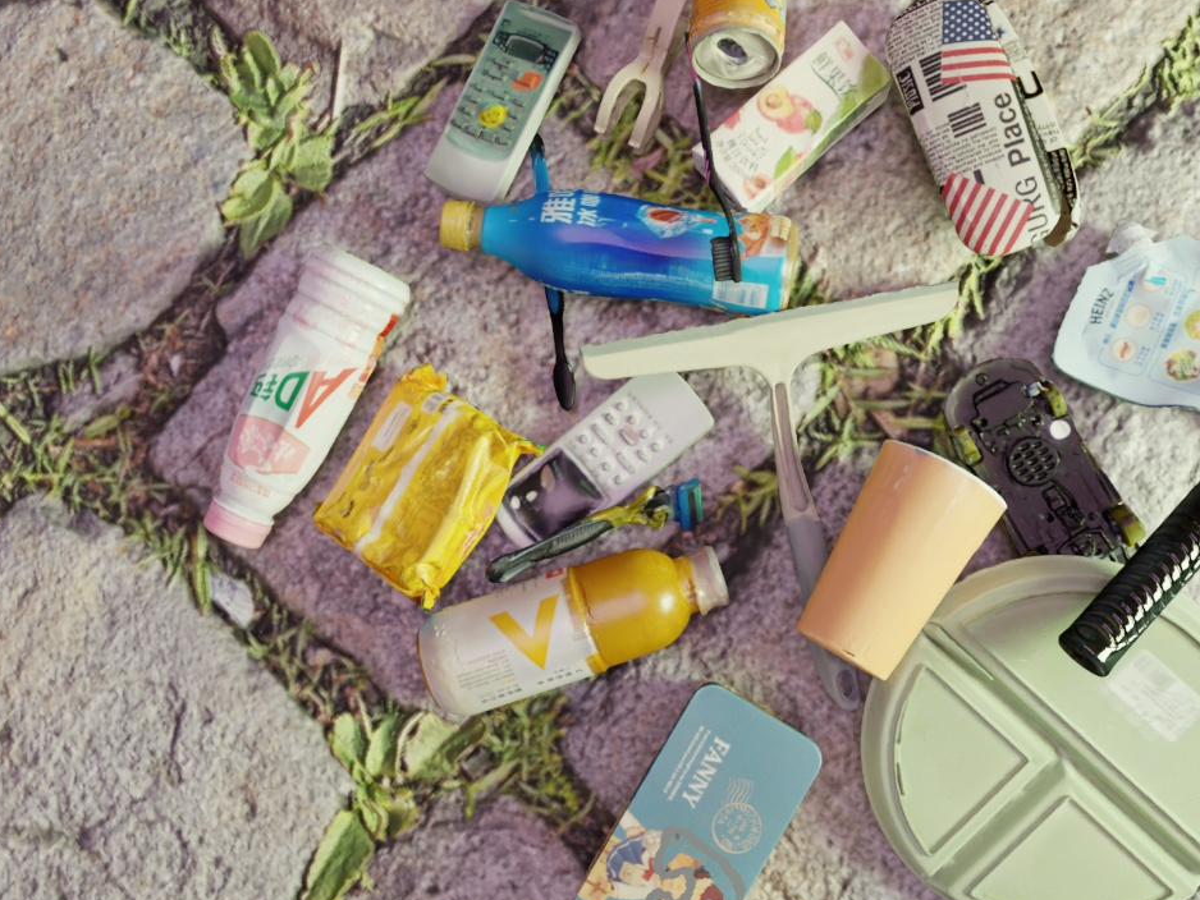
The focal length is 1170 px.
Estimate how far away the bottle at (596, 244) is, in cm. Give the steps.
Endpoints: (440, 224), (795, 269)
Real size: about 22.2 cm
Apparent size = sqrt((795 - 440)^2 + (269 - 224)^2) = 358 px
Depth = focal length * real size / apparent size = 1170 * 22.2 / 358 = 72.6 cm
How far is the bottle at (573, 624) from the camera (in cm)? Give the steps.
Endpoints: (423, 673), (722, 573)
Real size: about 19.3 cm
Apparent size = sqrt((722 - 423)^2 + (673 - 573)^2) = 315 px
Depth = focal length * real size / apparent size = 1170 * 19.3 / 315 = 71.7 cm
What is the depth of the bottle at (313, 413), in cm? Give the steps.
Endpoints: (367, 261), (227, 542)
Real size: about 20.1 cm
Apparent size = sqrt((367 - 227)^2 + (542 - 261)^2) = 314 px
Depth = focal length * real size / apparent size = 1170 * 20.1 / 314 = 74.9 cm
